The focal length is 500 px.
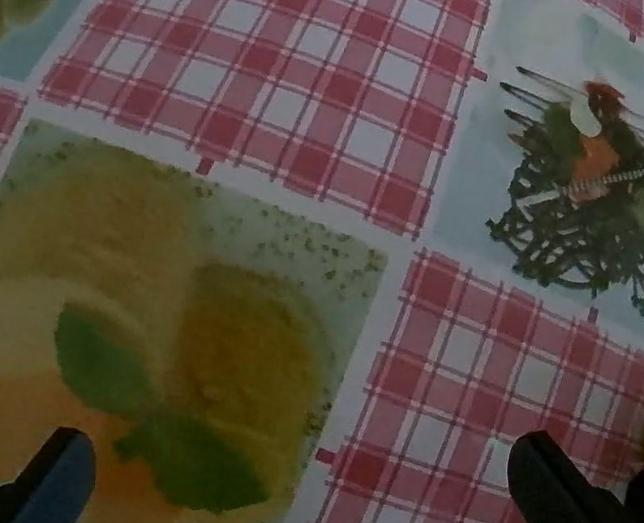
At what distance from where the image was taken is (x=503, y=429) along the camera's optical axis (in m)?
0.128

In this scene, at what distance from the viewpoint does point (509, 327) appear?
13.3cm

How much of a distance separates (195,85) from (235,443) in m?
0.099

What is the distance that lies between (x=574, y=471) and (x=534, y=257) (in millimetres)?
68

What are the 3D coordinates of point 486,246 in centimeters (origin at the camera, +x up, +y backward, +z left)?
(0.4, -13.6, -4.6)

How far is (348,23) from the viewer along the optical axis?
0.143 m

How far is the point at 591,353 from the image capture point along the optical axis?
0.135 metres

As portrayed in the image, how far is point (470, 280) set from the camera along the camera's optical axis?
134mm

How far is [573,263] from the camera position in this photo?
139 mm

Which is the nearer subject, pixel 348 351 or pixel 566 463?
pixel 566 463

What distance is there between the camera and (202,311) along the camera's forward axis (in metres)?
0.124

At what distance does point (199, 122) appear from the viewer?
13.2 cm

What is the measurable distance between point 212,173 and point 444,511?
0.112m

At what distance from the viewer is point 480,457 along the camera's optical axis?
126 millimetres

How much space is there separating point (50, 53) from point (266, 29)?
69 mm

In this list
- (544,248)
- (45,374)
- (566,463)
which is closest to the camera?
(566,463)

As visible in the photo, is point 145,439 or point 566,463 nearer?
point 566,463

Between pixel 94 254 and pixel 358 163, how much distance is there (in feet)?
0.248

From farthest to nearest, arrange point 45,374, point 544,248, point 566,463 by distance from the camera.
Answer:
point 544,248, point 45,374, point 566,463

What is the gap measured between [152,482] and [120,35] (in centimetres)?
13.1

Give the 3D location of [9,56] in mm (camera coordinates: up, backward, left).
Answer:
(68, -129, 100)

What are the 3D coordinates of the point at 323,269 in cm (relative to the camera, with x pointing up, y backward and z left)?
(-0.2, -12.9, 0.0)

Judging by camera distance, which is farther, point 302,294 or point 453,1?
point 453,1
